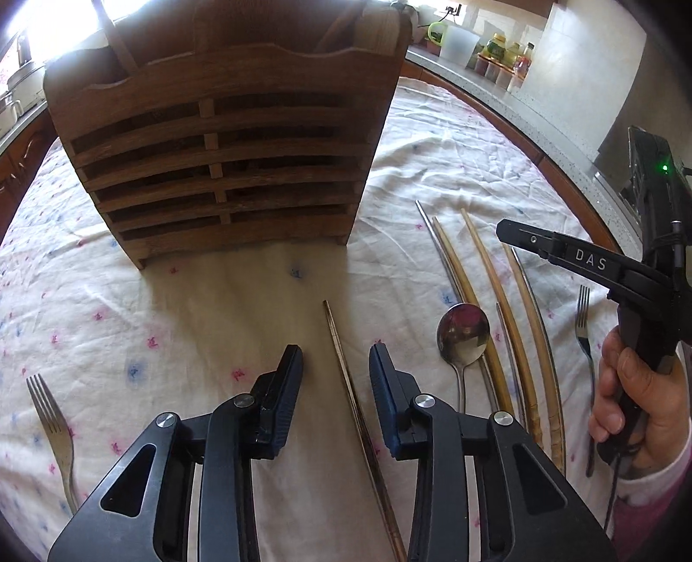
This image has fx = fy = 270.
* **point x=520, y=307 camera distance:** 16.7 centimeters
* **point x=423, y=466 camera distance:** 6.0 centimeters
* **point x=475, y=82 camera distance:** 44.8 centimeters
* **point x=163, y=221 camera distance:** 11.6 centimeters
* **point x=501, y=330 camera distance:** 15.3 centimeters
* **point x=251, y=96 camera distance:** 7.9 centimeters
